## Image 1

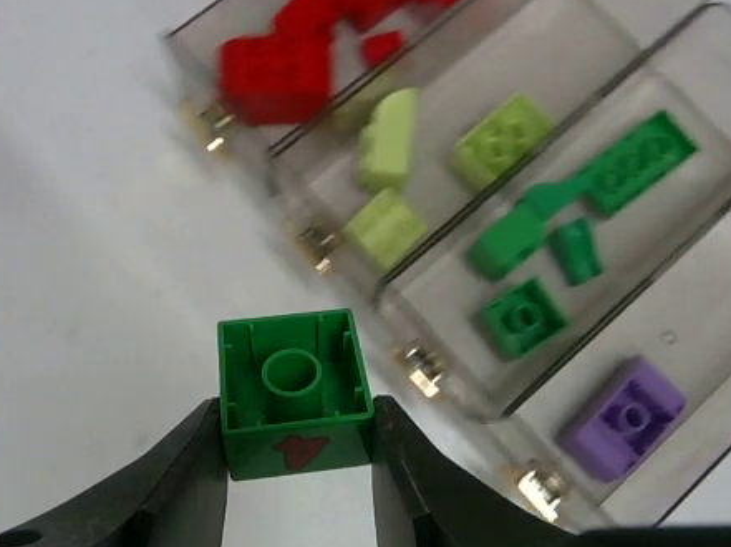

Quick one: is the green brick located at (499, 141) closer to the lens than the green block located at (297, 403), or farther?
farther

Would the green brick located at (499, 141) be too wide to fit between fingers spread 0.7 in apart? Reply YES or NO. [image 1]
YES

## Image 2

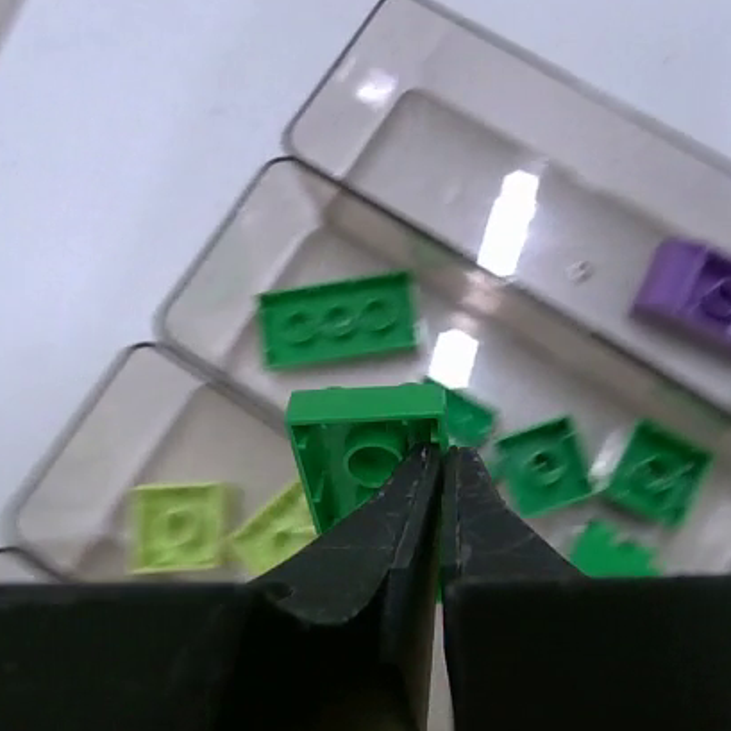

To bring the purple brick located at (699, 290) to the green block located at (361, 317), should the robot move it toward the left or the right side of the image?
left

